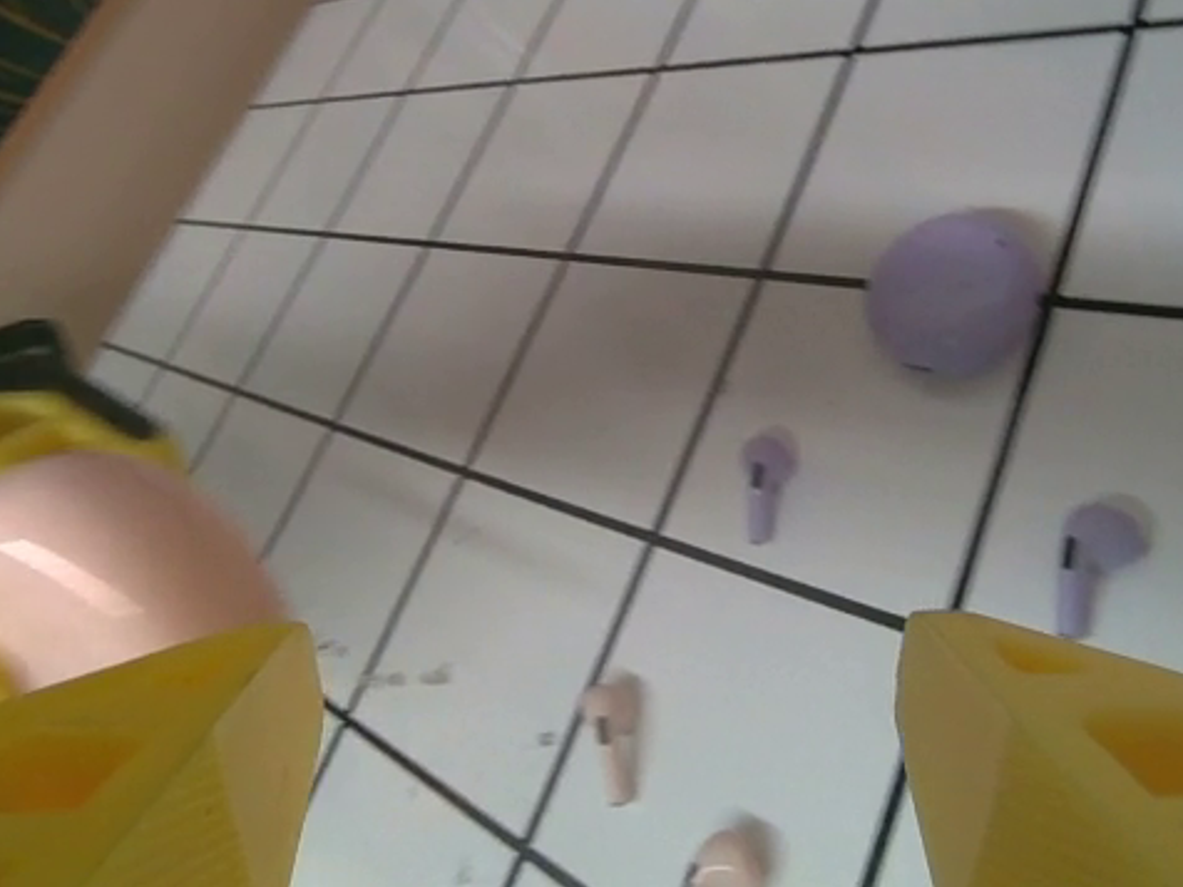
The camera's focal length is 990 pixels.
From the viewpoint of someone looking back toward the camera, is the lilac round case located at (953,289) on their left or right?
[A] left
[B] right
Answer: A
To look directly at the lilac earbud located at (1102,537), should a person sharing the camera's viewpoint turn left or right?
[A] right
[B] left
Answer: A
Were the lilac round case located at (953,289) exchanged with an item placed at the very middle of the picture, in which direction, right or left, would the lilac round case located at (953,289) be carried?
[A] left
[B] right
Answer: A
